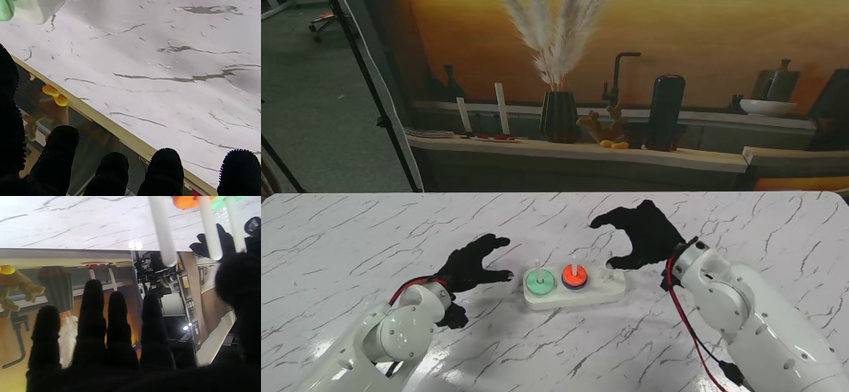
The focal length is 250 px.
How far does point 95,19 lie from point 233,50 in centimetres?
9.6

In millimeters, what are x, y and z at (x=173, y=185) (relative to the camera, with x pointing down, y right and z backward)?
(46, 22, -143)

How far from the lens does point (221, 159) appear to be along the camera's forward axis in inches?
10.50

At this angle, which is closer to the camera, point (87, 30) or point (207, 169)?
point (87, 30)

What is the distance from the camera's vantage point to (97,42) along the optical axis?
0.698ft

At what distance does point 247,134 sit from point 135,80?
94 millimetres

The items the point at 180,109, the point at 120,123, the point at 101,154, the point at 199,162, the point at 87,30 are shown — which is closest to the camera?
the point at 87,30

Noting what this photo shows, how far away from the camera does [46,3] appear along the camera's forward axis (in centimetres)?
13.9

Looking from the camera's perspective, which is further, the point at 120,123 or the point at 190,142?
the point at 120,123

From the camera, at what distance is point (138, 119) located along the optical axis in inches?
12.83

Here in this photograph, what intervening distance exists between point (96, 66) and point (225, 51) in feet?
0.491

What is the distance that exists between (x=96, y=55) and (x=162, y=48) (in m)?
0.086

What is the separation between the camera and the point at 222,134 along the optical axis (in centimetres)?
22.0

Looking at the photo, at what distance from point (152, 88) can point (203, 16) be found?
4.13 inches

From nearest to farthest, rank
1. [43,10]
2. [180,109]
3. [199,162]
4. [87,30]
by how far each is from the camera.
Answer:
[43,10] → [87,30] → [180,109] → [199,162]

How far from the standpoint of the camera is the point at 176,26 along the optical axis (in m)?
0.141

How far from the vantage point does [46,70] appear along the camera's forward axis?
40.8 cm

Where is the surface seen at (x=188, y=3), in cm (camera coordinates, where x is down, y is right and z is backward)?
(-4.5, 2.7, -12.4)

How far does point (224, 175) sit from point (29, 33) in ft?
0.873

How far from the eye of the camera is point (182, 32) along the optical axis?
5.65 inches

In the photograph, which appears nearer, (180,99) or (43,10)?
(43,10)

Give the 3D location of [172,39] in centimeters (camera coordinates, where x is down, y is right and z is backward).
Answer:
(-3.4, 2.4, -15.2)

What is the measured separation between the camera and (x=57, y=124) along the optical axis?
678mm
